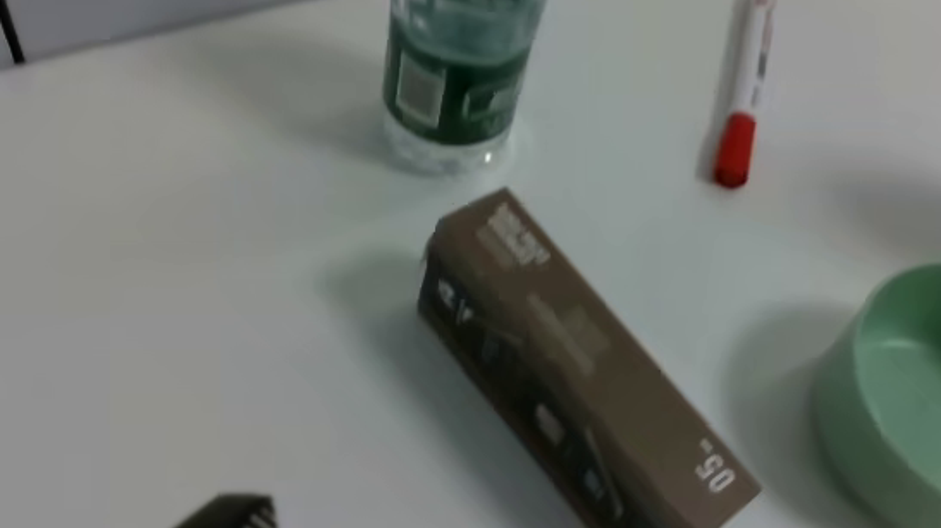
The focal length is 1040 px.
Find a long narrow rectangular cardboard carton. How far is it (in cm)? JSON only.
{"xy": [585, 382], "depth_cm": 36.5}
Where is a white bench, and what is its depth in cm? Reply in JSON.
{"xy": [207, 306], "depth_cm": 39.7}
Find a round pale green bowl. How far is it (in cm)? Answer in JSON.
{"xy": [897, 460], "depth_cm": 39.2}
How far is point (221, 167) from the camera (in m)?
0.434
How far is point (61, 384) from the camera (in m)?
0.367
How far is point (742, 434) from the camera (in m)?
0.427
